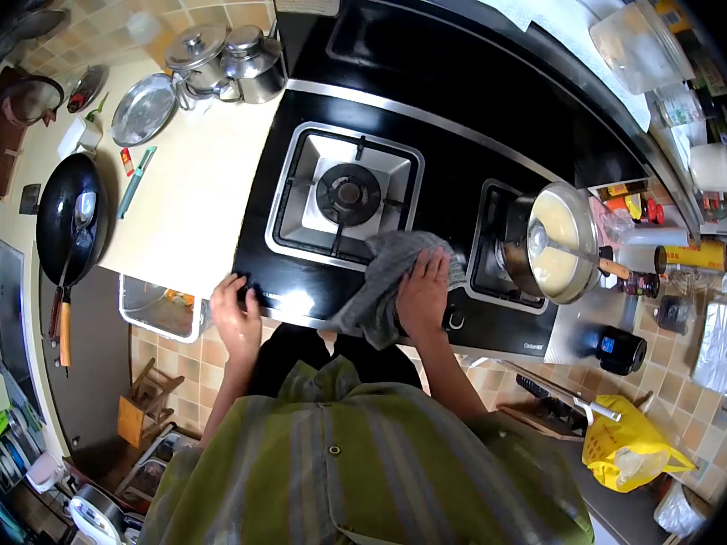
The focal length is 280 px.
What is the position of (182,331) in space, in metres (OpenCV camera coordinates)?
(-0.444, 0.143, 0.571)

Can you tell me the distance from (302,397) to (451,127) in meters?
0.637

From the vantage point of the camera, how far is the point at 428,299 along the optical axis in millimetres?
483

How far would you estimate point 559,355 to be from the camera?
0.658 m

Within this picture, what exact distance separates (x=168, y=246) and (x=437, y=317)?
0.569 meters

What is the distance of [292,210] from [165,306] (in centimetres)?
51.6

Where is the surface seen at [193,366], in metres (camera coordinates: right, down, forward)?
(-0.909, 0.505, 1.240)

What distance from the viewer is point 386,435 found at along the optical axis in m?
0.254

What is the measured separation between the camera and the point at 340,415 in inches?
11.56

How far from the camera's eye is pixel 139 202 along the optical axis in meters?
0.469

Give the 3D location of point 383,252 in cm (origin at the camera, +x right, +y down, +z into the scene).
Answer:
(3.8, -3.8, 52.1)

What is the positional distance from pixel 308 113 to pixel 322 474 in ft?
3.977

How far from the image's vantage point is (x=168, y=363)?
118.1 centimetres

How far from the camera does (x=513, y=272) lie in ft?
1.637

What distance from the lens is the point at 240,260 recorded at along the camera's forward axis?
740mm

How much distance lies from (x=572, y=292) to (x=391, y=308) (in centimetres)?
40.0

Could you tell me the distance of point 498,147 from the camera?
58.2 cm
